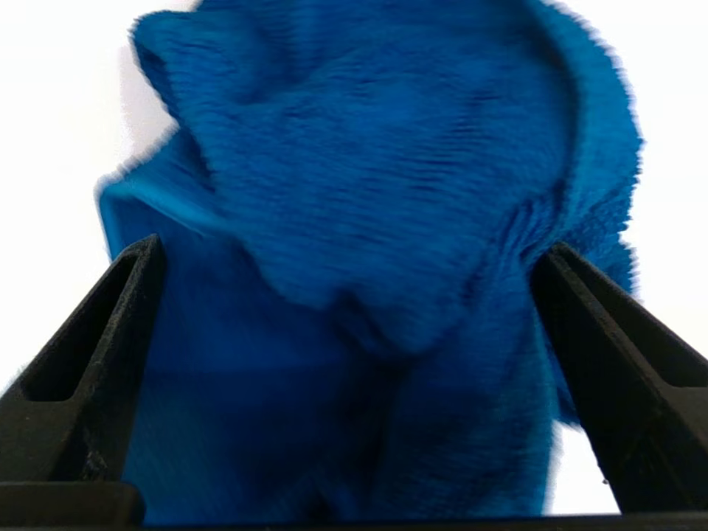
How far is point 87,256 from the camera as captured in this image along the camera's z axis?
0.145 meters

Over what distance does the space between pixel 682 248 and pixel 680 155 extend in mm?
33

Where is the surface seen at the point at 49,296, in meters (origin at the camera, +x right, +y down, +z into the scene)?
(-0.098, 0.010, 0.144)

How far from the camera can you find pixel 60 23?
140 millimetres

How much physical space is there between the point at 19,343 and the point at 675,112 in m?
0.237

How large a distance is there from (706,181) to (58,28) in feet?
0.738

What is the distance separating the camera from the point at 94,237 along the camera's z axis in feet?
0.477

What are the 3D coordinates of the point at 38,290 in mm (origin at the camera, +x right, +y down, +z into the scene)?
(-102, 8, 144)

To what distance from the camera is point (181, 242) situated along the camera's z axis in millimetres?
114

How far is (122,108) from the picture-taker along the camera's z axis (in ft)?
0.476

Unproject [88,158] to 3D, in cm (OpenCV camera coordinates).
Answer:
(-8.5, -3.4, 14.5)

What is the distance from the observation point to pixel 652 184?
0.584ft

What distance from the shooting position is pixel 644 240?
7.04 inches

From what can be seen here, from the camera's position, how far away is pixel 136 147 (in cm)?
14.6

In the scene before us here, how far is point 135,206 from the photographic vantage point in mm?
116
